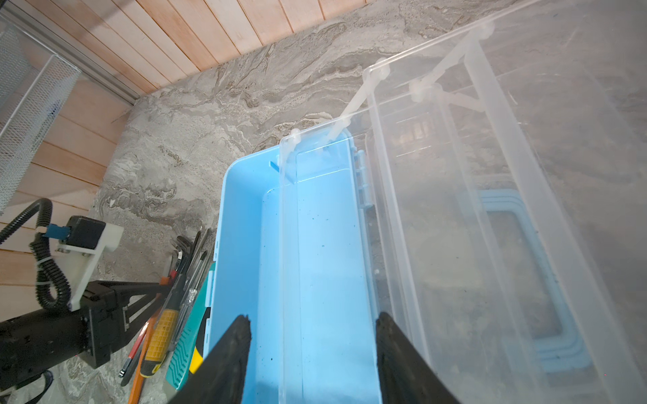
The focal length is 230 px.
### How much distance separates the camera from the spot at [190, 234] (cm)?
That's 36.8 cm.

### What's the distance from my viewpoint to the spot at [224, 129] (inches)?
About 16.6 in.

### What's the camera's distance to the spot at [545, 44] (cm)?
23.0 cm.

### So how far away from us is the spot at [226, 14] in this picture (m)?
Looks like 0.453 m.

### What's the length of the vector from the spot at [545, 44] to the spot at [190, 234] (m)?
~0.499 m

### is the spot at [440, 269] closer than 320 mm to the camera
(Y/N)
Y.

